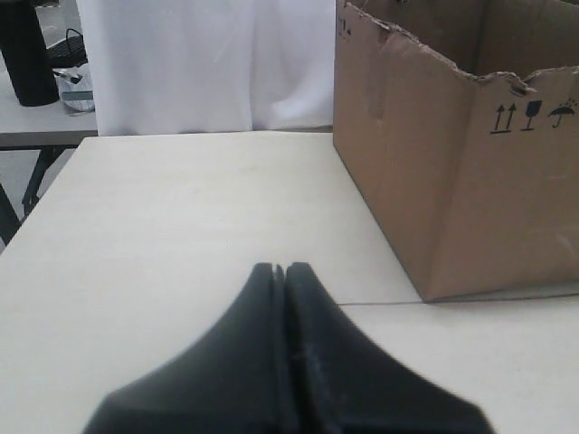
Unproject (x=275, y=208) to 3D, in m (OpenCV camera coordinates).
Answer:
(-0.014, 0.013, 0.501)

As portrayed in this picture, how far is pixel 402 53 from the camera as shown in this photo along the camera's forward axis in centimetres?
35.7

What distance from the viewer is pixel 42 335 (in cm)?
35.9

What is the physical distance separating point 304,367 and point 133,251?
404mm

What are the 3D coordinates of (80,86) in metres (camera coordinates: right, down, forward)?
(-0.416, -0.222, 0.901)

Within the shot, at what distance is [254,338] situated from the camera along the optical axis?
78 millimetres

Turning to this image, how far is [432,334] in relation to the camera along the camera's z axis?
1.132 feet

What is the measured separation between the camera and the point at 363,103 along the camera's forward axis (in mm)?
470

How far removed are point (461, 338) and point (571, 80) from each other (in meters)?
0.196

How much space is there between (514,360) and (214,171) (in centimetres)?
39.3

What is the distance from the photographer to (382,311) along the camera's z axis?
0.367 meters

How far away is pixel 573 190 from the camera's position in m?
0.321

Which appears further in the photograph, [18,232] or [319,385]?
[18,232]

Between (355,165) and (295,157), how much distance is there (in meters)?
0.102

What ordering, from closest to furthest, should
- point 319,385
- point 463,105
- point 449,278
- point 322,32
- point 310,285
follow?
point 319,385
point 310,285
point 463,105
point 449,278
point 322,32

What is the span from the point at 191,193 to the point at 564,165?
14.93 inches

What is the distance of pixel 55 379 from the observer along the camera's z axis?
32.4cm

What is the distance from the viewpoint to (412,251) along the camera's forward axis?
1.252 feet

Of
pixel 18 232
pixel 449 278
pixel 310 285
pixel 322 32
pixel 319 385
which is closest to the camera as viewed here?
pixel 319 385

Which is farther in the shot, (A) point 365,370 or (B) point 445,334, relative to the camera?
(B) point 445,334

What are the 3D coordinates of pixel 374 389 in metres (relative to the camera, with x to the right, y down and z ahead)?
(0.012, 0.027, 0.062)

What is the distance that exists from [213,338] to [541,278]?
37.6cm

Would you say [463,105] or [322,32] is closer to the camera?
[463,105]
